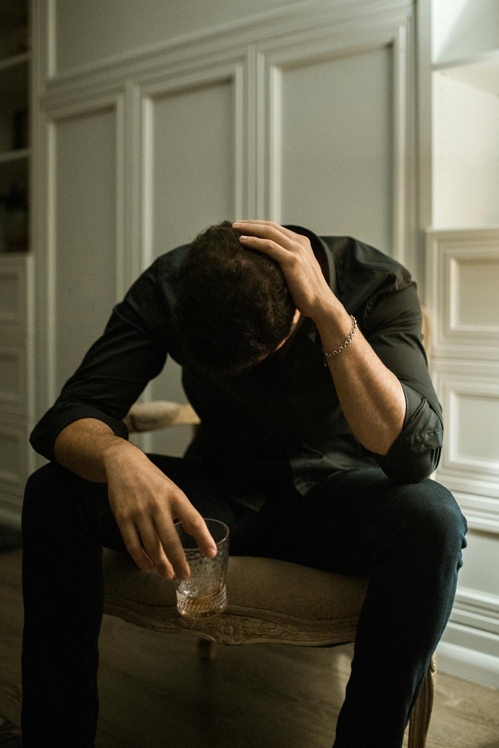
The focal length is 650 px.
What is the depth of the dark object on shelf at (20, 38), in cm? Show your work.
Edge pixels: (19, 26), (19, 54)
True size ≈ 12.0 cm
Apparent size = 54 − 26 = 28 px
Distance from the camera = focal length × true size ÷ apparent size = 650 × 12.0 ÷ 28 = 278.6 cm
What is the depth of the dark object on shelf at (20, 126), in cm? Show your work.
Edge pixels: (20, 109), (19, 149)
True size ≈ 18.1 cm
Apparent size = √((20 − 19)² + (149 − 109)²) = 40 px
Distance from the camera = focal length × true size ÷ apparent size = 650 × 18.1 ÷ 40 = 294.1 cm
